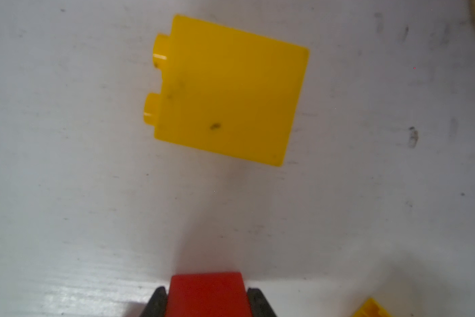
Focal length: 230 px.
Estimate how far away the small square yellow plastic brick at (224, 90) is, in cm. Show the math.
Actual span ≈ 3.9 cm
Opposite edges: (162, 75), (295, 108)
Span in pixels = √((295 − 162)² + (108 − 75)²) = 137 px
Depth = focal length × actual span / span in pixels = 230 × 3.9 / 137 = 6.5 cm
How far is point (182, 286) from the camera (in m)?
0.096
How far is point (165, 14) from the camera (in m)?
0.088
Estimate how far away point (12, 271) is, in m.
0.101
